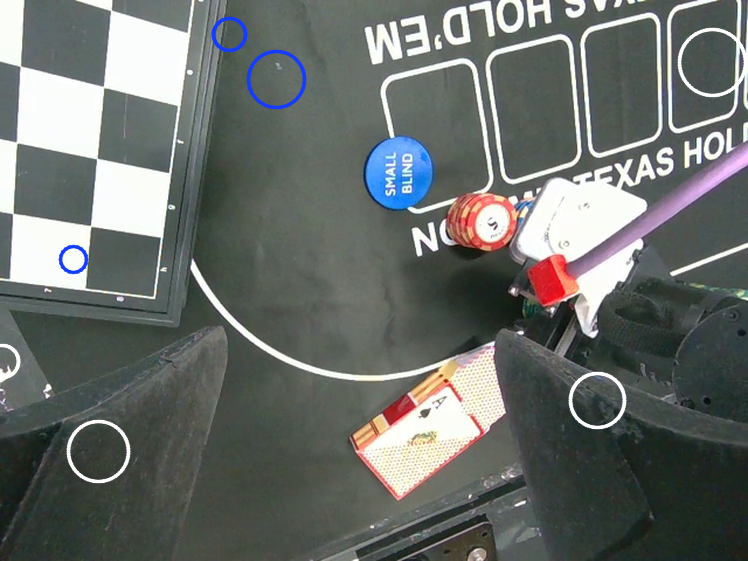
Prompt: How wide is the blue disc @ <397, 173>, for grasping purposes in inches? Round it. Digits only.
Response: 2

